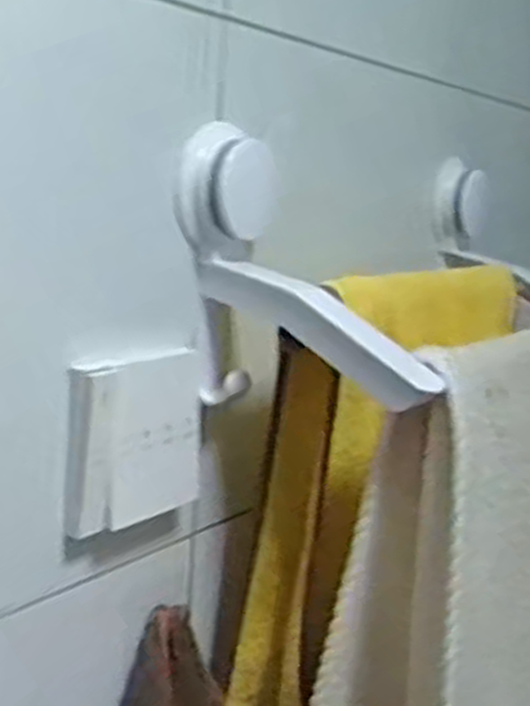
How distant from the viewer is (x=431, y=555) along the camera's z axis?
0.494 metres

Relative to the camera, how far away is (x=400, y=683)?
519mm

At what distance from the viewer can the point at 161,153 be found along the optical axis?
0.477 m

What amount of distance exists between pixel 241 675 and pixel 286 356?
0.202m

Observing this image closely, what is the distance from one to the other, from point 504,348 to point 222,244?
176 mm

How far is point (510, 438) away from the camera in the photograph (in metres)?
0.535

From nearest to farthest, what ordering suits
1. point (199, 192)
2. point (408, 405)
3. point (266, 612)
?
1. point (408, 405)
2. point (199, 192)
3. point (266, 612)

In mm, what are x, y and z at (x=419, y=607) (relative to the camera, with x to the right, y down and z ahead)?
(85, 139, 507)

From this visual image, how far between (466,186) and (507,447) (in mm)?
271

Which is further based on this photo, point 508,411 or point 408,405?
point 508,411

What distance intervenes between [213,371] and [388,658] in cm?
18.7

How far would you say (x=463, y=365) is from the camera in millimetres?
484

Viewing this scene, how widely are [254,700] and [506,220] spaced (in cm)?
86.8

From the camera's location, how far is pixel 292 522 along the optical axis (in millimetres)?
534

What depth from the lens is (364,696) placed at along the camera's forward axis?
1.703 feet

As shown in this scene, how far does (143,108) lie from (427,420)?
215 millimetres

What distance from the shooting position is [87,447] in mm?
447

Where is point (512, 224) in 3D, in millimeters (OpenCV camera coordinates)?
(343, -178, 1256)

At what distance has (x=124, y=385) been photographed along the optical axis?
0.455 m

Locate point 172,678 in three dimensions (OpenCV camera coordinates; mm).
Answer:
(-51, 178, 506)

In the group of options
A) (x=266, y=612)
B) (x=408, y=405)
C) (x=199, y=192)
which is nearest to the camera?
(x=408, y=405)

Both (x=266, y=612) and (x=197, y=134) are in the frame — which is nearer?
(x=197, y=134)

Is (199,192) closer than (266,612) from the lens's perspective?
Yes
